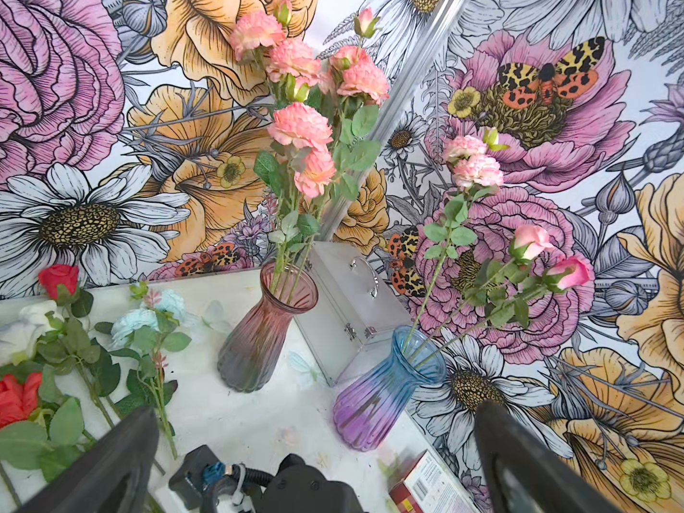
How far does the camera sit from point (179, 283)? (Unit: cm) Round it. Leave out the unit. 67
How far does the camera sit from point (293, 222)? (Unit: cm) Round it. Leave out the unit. 44
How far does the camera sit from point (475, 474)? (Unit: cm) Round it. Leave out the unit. 75
